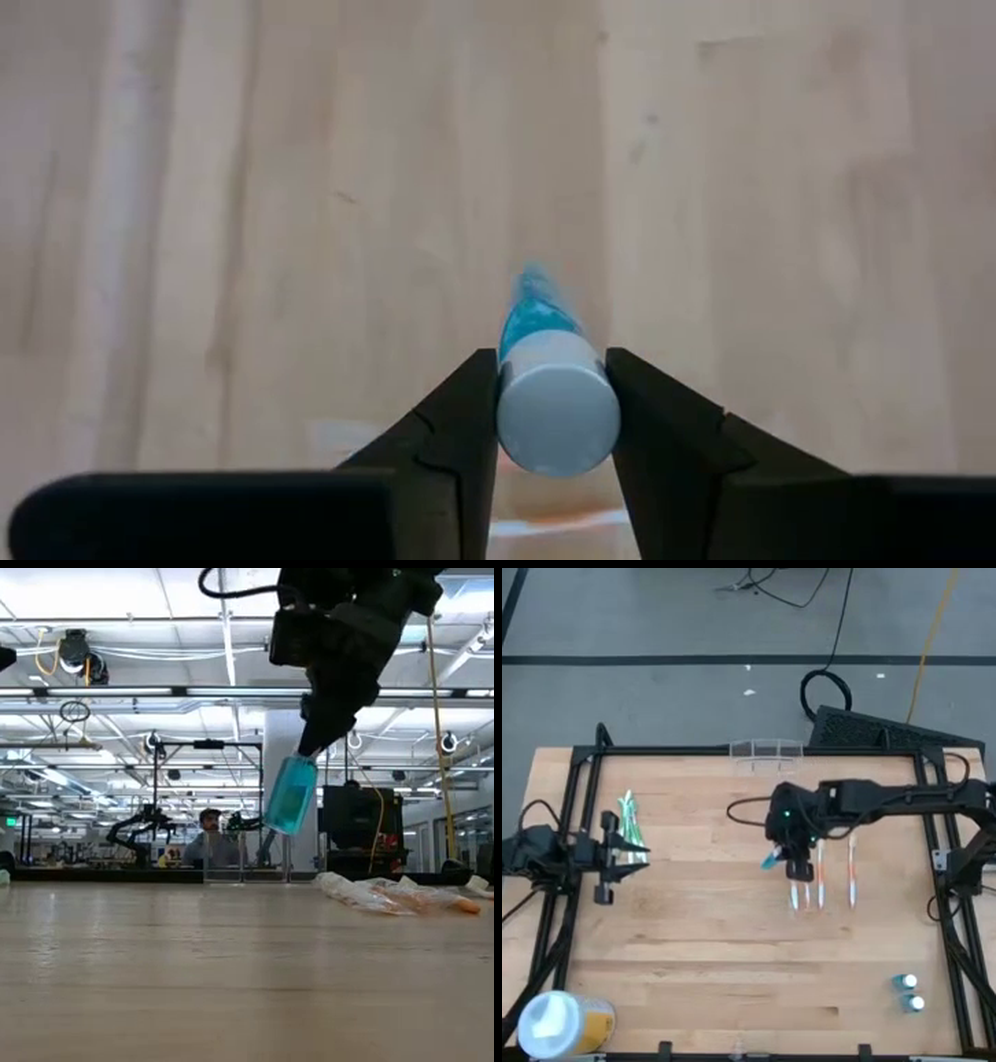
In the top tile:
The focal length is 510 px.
I want to know how far the white cap seen at (556, 412) is from the camera.

0.086 meters

Tell me how far it is between the white cap seen at (556, 412) and point (527, 131).

0.190 meters

how far point (543, 368) from point (465, 336)

0.156 meters

Which of point (465, 336) or point (16, 104) is the shorter distance from the camera?

Point (465, 336)

Point (527, 131) or point (543, 368), which one's closer?

Point (543, 368)

